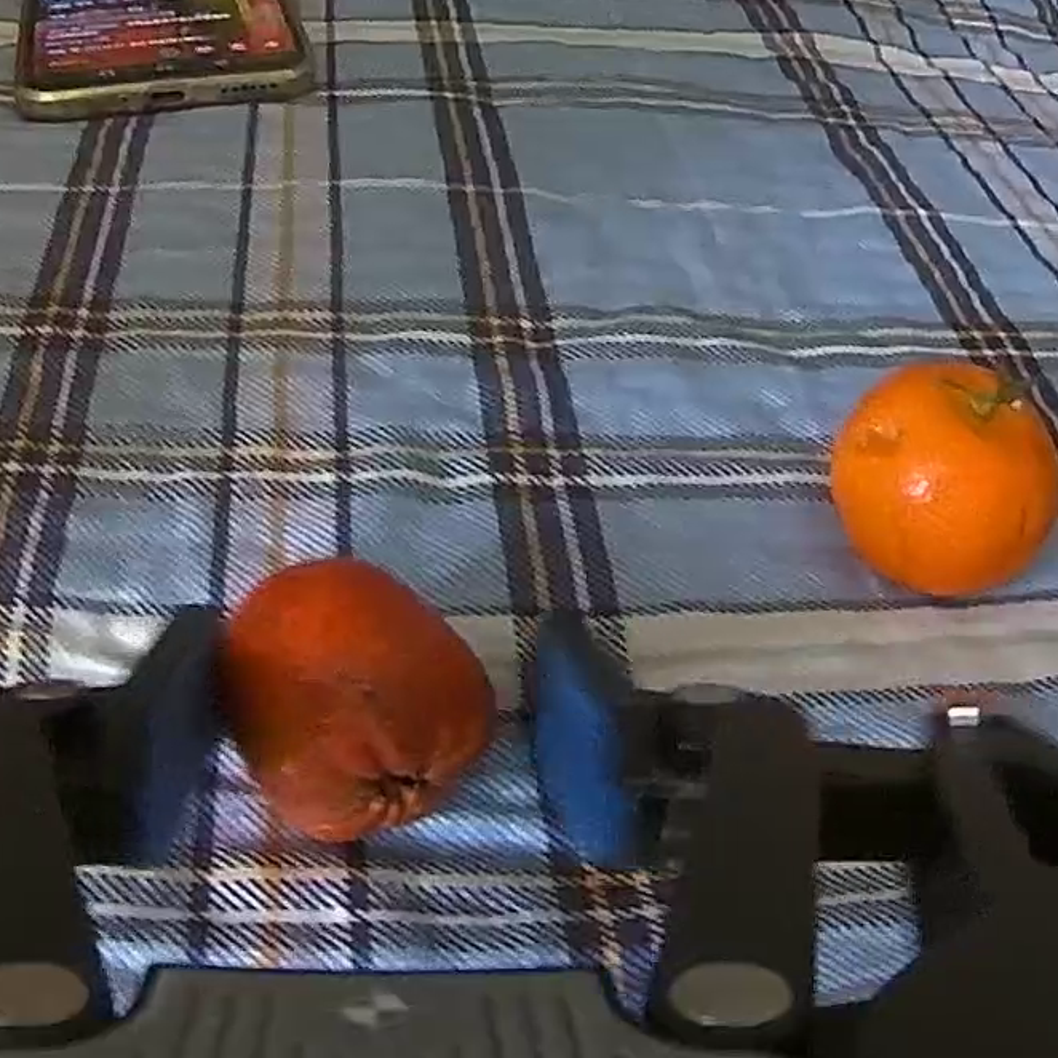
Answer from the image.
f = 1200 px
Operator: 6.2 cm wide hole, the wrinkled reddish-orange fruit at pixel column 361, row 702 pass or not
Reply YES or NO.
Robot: YES.
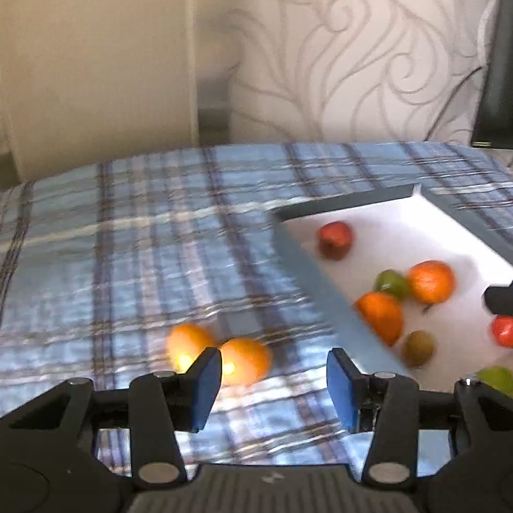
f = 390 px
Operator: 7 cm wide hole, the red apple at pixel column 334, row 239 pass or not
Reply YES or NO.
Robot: YES.
